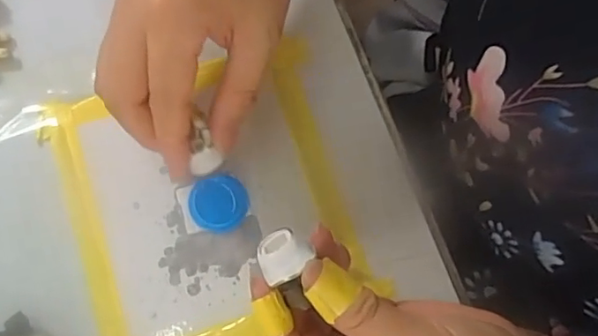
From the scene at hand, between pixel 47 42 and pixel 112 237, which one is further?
pixel 47 42

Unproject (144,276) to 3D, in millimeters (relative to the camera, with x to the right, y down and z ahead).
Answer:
(-77, 54, 264)

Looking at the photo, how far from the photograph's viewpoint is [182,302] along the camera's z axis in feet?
0.86

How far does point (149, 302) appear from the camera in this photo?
0.851 feet

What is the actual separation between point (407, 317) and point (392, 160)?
10.6 centimetres

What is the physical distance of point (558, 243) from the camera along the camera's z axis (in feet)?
0.91

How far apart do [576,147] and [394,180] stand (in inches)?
3.25

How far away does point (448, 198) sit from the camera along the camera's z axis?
0.38 meters

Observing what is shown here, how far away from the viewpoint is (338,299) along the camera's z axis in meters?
0.21

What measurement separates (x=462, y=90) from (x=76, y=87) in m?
0.20

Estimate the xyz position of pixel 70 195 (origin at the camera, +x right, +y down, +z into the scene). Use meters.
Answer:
(-0.119, 0.014, 0.274)

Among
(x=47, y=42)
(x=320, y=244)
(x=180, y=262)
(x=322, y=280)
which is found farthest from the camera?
(x=47, y=42)

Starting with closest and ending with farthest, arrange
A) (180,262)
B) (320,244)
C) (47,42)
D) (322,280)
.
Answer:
(322,280) → (320,244) → (180,262) → (47,42)

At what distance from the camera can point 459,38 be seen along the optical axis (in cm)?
29.4

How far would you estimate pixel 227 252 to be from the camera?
27.2cm

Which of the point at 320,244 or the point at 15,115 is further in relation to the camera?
the point at 15,115

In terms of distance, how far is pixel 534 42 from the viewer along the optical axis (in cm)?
25.1

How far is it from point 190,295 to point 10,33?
0.18 meters

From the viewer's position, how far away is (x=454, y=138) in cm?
31.7

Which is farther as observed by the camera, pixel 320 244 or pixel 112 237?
pixel 112 237

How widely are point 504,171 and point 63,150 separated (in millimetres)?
225

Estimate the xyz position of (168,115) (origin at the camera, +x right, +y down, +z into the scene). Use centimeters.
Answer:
(-5.5, -2.2, 22.7)
